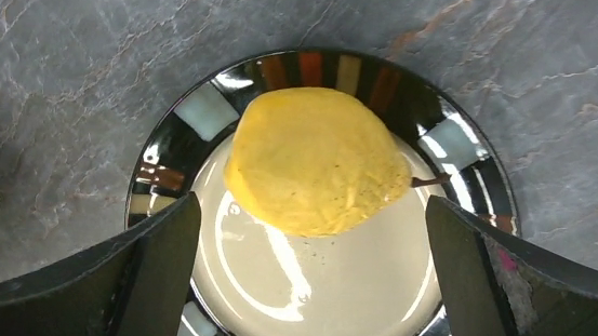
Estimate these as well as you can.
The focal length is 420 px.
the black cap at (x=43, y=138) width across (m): black cap not found
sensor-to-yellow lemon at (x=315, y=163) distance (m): 0.168
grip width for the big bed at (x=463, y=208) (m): no big bed visible
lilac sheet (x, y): lilac sheet not visible
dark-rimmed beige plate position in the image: (x=207, y=108)
